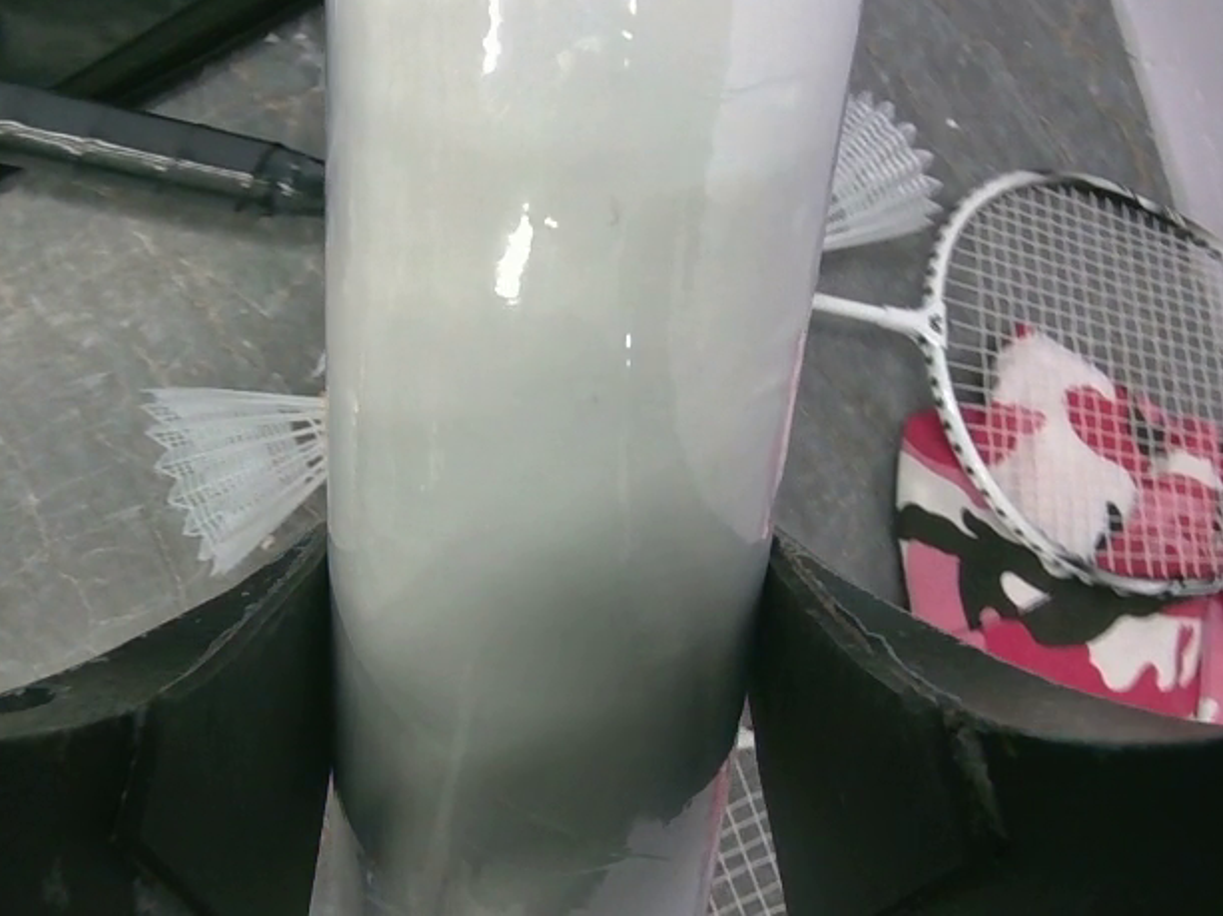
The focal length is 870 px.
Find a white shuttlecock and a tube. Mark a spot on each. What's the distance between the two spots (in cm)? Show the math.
White shuttlecock: at (240, 438), depth ≈ 30.6 cm
Tube: at (587, 102), depth ≈ 8.3 cm
Gap across the image ≈ 12.0 cm
Depth gap = 30.6 − 8.3 = 22.3 cm
Distance = √(gap across the image² + depth gap²) = √(12.0² + 22.3²) = 25.3 cm
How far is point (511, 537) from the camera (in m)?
0.10
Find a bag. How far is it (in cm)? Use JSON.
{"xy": [98, 28], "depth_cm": 29.6}
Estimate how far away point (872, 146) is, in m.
0.33
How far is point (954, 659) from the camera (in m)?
0.09
